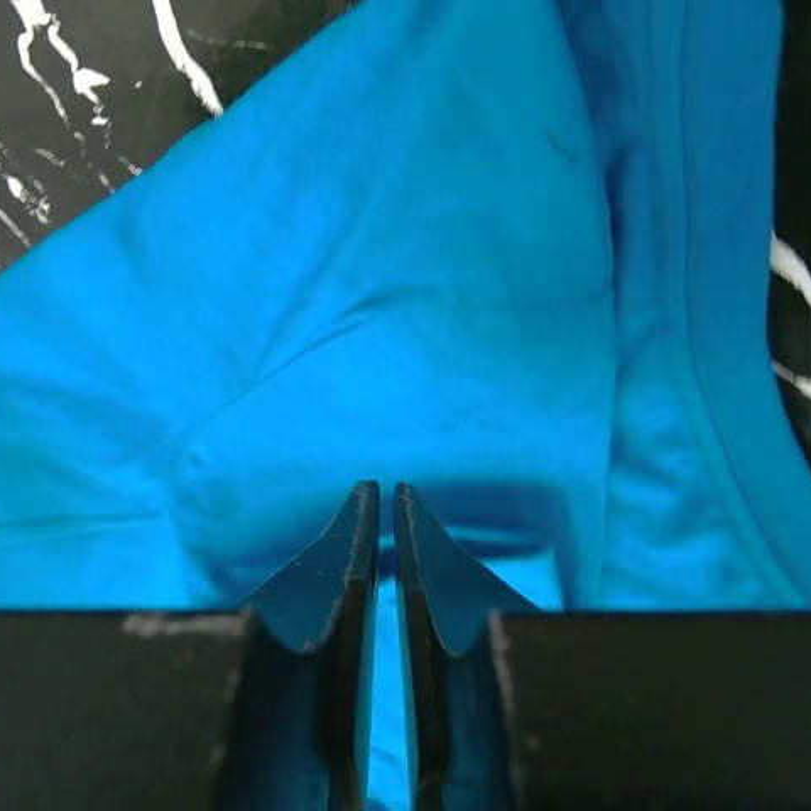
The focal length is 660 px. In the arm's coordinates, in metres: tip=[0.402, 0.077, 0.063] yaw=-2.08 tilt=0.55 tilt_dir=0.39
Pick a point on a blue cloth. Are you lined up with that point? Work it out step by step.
Blue cloth: at (458, 262)
Where the gripper would land: (453, 409)
Error right in the picture ~ 0.001 m
Error up in the picture ~ 0.043 m
Picture right, in the arm's axes = (cos(yaw), sin(yaw)) = (cos(-2.08), sin(-2.08)) = (-0.487, -0.873)
Picture up, in the arm's axes = (-sin(yaw), cos(yaw)) = (0.873, -0.487)
Move = error right * picture right + error up * picture up = 0.001 * (-0.487, -0.873) + 0.043 * (0.873, -0.487) = (0.037, -0.022) m
Target = tip + move = (0.402, 0.077) + (0.037, -0.022) = (0.439, 0.055) m
Length of the move = sqrt(0.037**2 + (-0.022)**2) = 0.043 m
Lined up (within 0.02 m)? 0.043 >= 0.02, so no
